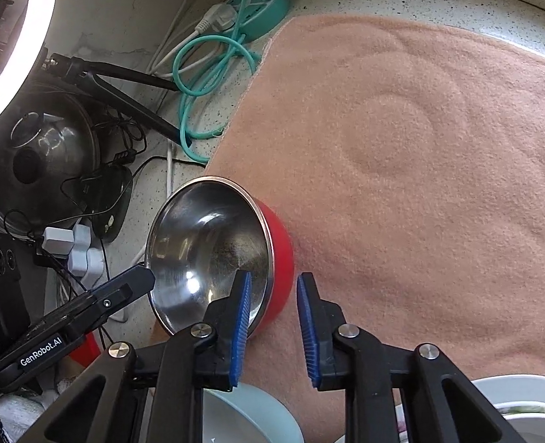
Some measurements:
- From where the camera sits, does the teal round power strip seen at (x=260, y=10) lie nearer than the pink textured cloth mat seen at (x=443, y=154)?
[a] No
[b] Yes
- [a]
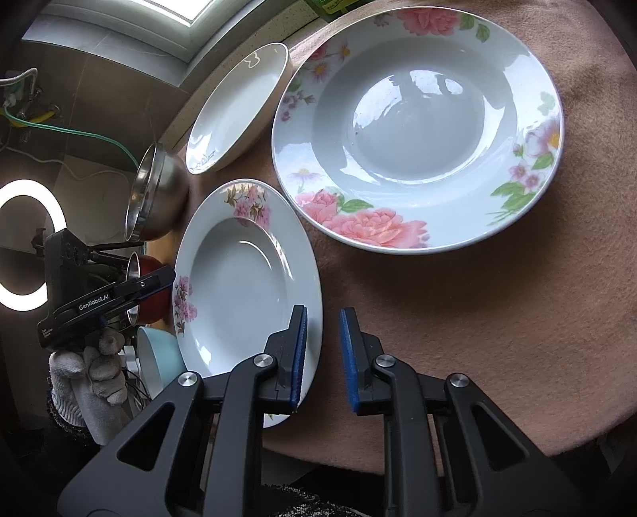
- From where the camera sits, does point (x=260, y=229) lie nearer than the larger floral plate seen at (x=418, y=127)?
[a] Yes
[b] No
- [b]
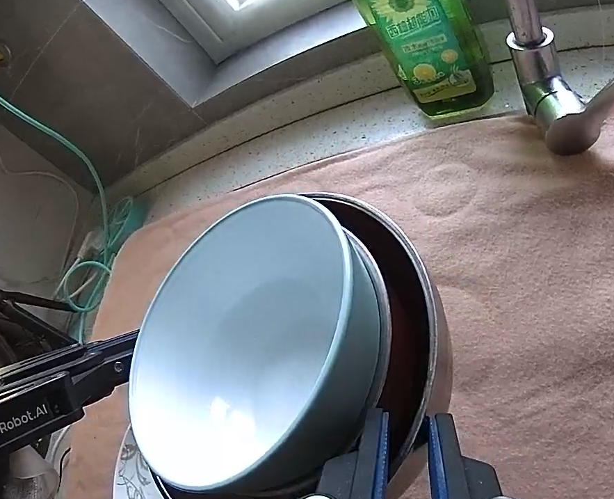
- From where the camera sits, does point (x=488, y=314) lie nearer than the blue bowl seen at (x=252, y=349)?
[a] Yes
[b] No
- [b]
